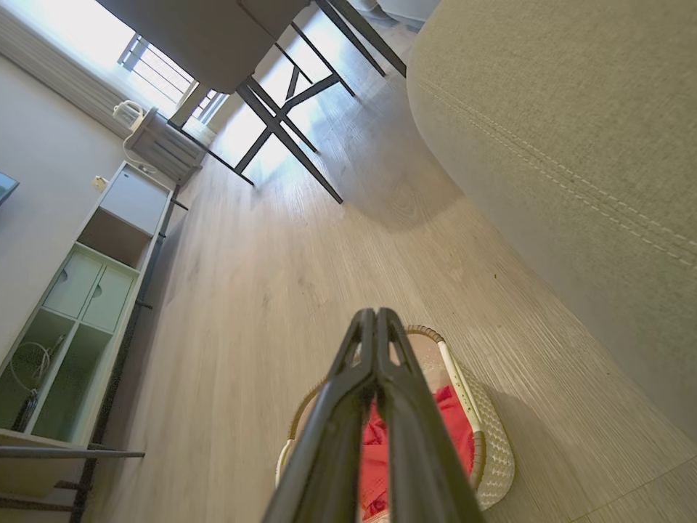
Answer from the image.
Is the camera closer to the surface at <109, 214> than to the surface at <340, 100>?

No

Is the camera closer to the surface at <506, 33> than to the surface at <72, 187>?

Yes

Is the camera closer to the surface at <41, 381> than to the surface at <155, 32>?

No

Report the depth value at the surface at <83, 311>.

Approximately 1.6 meters

